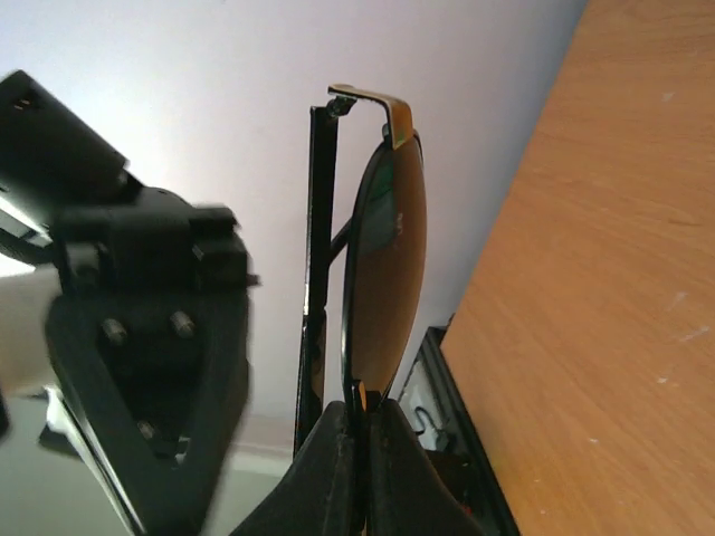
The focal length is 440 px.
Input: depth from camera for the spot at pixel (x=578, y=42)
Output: approx. 53.8 centimetres
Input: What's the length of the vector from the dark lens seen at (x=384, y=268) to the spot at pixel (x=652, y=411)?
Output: approx. 34.1 centimetres
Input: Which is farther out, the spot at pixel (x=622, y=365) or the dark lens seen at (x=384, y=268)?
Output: the spot at pixel (x=622, y=365)
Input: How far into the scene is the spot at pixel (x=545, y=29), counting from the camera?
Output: approx. 62.5 centimetres
